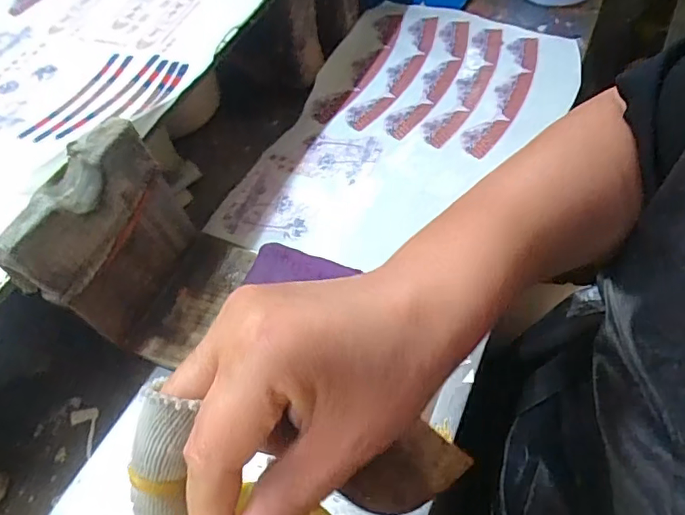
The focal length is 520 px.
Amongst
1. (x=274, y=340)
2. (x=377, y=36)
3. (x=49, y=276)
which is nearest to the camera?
(x=274, y=340)

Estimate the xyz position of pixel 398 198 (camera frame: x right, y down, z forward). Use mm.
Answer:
(54, -57, 494)

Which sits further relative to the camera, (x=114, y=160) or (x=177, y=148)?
(x=177, y=148)

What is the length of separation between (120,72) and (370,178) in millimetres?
235

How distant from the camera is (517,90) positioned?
0.57m

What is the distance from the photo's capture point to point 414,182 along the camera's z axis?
0.50 meters

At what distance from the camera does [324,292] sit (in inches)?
7.31

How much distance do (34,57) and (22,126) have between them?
0.283ft

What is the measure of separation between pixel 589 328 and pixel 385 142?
271mm

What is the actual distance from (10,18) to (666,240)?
58.6 cm

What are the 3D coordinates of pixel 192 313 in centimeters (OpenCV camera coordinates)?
(-12.1, 4.6, 42.8)

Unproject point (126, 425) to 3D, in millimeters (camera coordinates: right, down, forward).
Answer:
(-162, 126, 397)

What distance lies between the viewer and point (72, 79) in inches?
17.54

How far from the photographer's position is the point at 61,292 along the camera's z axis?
0.35 metres

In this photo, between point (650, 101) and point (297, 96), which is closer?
point (650, 101)

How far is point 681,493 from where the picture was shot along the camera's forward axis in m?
0.22

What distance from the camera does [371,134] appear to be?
21.37 inches

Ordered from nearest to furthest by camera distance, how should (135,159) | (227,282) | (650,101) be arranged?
(650,101) → (135,159) → (227,282)

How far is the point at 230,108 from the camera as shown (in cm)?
57.5

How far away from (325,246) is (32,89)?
10.81 inches

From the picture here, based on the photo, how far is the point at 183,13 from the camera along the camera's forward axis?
0.47 metres

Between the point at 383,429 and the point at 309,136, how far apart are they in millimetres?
423

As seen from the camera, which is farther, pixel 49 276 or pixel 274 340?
pixel 49 276
